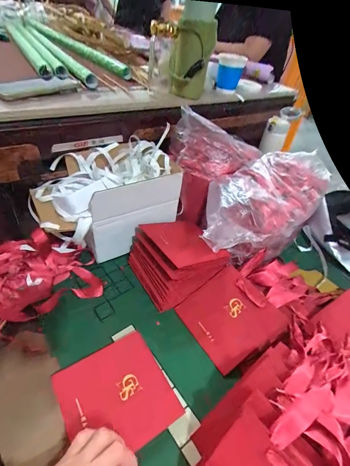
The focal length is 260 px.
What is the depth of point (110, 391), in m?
0.355
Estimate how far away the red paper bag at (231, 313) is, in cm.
46.0
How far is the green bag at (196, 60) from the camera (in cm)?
59.6
